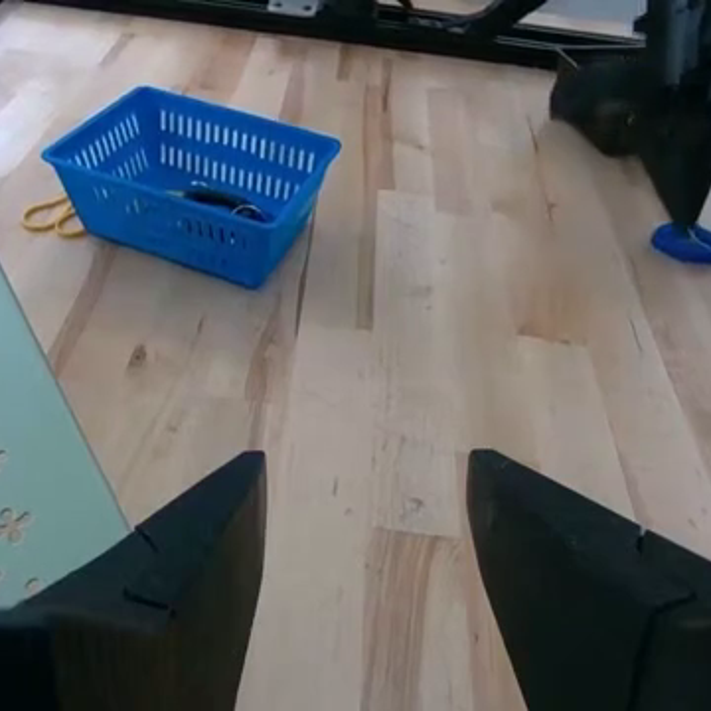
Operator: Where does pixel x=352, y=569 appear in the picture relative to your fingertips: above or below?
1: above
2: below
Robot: 2: below
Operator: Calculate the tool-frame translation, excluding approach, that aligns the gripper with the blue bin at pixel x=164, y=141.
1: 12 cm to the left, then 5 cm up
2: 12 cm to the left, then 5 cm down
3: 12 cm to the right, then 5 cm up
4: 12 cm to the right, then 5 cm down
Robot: 1: 12 cm to the left, then 5 cm up
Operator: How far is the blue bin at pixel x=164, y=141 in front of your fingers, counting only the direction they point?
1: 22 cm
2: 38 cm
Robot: 2: 38 cm
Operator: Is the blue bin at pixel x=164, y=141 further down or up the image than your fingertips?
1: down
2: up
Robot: 2: up
